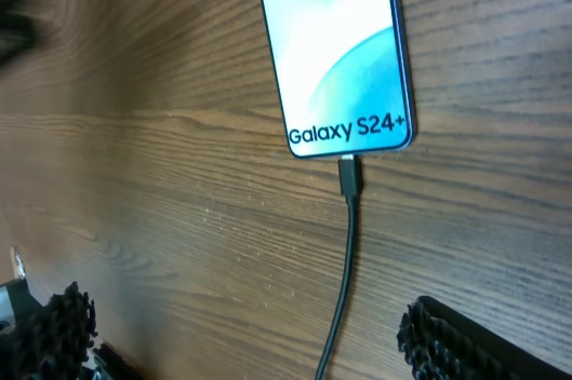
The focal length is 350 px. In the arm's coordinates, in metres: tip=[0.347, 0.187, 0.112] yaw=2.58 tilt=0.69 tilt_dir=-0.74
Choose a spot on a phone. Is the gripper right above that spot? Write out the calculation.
Phone: at (336, 30)
Spot straight below the gripper: (405, 195)
Gap right in the image ~ -0.043 m
Gap up in the image ~ 0.082 m
Image right, in the arm's axes = (cos(yaw), sin(yaw)) = (cos(2.58), sin(2.58)) = (-0.846, 0.533)
Image up, in the arm's axes = (-sin(yaw), cos(yaw)) = (-0.533, -0.846)
Move = gap right * image right + gap up * image up = -0.043 * (-0.846, 0.533) + 0.082 * (-0.533, -0.846) = (-0.007, -0.092) m
New position = tip + move = (0.347, 0.187) + (-0.007, -0.092) = (0.340, 0.095) m
Distance to move = sqrt((-0.007)**2 + (-0.092)**2) = 0.092 m
Lined up (within 0.02 m)? 0.092 >= 0.02, so no
